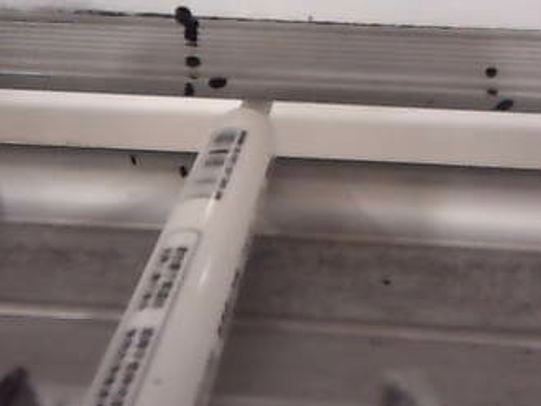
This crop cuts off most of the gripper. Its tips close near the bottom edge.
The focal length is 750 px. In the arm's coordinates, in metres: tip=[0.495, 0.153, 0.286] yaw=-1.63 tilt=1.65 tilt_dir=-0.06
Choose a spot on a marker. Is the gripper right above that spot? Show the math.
Marker: at (176, 316)
Where the gripper would land: (202, 390)
Offset right in the image ~ -0.005 m
Offset up in the image ~ 0.009 m
Image right, in the arm's axes = (cos(yaw), sin(yaw)) = (cos(-1.63), sin(-1.63)) = (-0.059, -0.998)
Image up, in the arm's axes = (-sin(yaw), cos(yaw)) = (0.998, -0.059)
Move = offset right * image right + offset up * image up = -0.005 * (-0.059, -0.998) + 0.009 * (0.998, -0.059) = (0.009, 0.004) m
Goal = tip + move = (0.495, 0.153) + (0.009, 0.004) = (0.504, 0.157) m
Length of the move = sqrt(0.009**2 + 0.004**2) = 0.010 m
Lined up (within 0.02 m)? 0.010 < 0.02, so yes
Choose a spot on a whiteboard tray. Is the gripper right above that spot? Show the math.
Whiteboard tray: at (527, 267)
Where the gripper would land: (202, 390)
Offset right in the image ~ 0.055 m
Offset up in the image ~ 0.047 m
Image right, in the arm's axes = (cos(yaw), sin(yaw)) = (cos(-1.63), sin(-1.63)) = (-0.059, -0.998)
Image up, in the arm's axes = (-sin(yaw), cos(yaw)) = (0.998, -0.059)
Move = offset right * image right + offset up * image up = 0.055 * (-0.059, -0.998) + 0.047 * (0.998, -0.059) = (0.044, -0.058) m
Goal = tip + move = (0.495, 0.153) + (0.044, -0.058) = (0.539, 0.095) m
Length of the move = sqrt(0.044**2 + (-0.058)**2) = 0.073 m
Lined up (within 0.02 m)? 0.073 >= 0.02, so no
